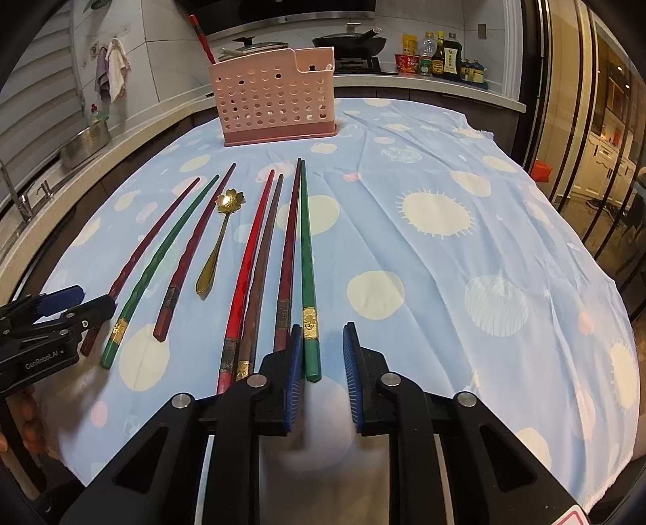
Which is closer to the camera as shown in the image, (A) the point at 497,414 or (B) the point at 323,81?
(A) the point at 497,414

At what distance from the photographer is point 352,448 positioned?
0.09 meters

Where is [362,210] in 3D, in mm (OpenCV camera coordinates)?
(31, -49, 197)

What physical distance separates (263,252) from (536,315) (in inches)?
7.58

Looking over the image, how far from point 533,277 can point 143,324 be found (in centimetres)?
28.1

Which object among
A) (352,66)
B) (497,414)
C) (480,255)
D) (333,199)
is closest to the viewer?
(497,414)

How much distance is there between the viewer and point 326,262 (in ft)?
0.53

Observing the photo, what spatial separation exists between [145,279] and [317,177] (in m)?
0.19

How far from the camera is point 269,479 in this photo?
7.9cm

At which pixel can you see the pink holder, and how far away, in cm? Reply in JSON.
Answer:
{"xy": [274, 101], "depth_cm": 29.3}

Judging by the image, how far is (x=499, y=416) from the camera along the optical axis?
0.08m

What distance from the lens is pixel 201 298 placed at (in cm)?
14.8

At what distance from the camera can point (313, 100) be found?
296 mm

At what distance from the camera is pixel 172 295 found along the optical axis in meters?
0.15

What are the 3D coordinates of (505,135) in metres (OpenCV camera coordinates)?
(0.754, -0.570, 0.722)

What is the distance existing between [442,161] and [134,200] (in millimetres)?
414

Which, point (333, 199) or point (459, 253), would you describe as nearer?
point (459, 253)

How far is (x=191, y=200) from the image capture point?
0.775 feet

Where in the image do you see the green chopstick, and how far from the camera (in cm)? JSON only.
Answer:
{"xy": [307, 258], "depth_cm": 16.5}
